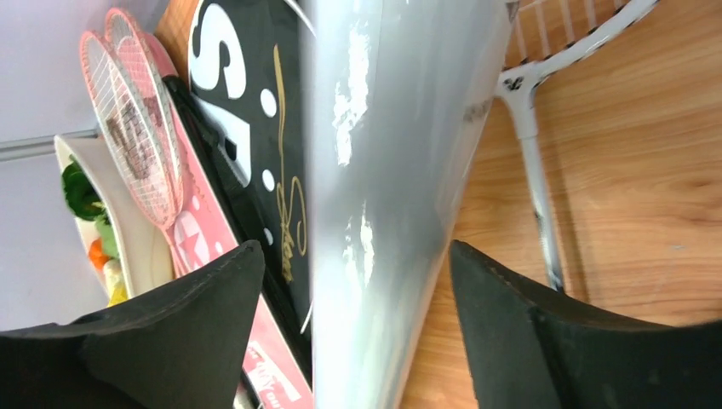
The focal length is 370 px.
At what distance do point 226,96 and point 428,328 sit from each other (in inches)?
10.08

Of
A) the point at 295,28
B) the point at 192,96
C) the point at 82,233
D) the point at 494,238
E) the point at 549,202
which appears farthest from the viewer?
the point at 82,233

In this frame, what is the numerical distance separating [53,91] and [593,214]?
2.388 feet

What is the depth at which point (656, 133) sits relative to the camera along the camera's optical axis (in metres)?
0.144

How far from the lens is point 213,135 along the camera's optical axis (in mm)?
351

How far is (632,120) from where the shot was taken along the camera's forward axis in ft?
0.485

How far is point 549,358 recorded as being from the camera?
0.226 ft

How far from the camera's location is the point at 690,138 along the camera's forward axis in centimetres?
13.7

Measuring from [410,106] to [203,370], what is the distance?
0.099 m

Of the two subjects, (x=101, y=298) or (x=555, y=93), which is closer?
(x=555, y=93)

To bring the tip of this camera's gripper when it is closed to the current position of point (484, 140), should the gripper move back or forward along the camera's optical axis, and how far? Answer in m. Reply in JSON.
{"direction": "forward", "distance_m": 0.045}

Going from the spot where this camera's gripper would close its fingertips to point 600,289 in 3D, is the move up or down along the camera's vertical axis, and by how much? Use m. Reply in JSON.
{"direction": "down", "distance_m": 0.024}

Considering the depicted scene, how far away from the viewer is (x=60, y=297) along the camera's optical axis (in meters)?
0.753

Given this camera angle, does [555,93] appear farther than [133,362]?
Yes

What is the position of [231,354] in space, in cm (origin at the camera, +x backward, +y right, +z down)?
(-11.0, -3.8, 4.6)

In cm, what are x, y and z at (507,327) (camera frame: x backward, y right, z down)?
(-8.8, 3.6, 3.0)

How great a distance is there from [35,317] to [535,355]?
961mm

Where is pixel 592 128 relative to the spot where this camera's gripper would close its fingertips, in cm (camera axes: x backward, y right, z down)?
(-0.9, 10.8, -5.0)

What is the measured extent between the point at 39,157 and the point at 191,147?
2.101ft

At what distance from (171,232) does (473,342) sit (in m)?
0.486

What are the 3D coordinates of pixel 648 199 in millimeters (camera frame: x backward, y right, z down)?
(-152, 123, -1)

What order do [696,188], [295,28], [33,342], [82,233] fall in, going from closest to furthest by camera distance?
1. [33,342]
2. [696,188]
3. [295,28]
4. [82,233]

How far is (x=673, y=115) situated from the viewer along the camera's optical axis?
0.139 m

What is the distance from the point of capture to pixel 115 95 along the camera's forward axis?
48.0 cm

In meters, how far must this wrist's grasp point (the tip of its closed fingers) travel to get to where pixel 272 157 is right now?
0.178

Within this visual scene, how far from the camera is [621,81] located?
14.6cm
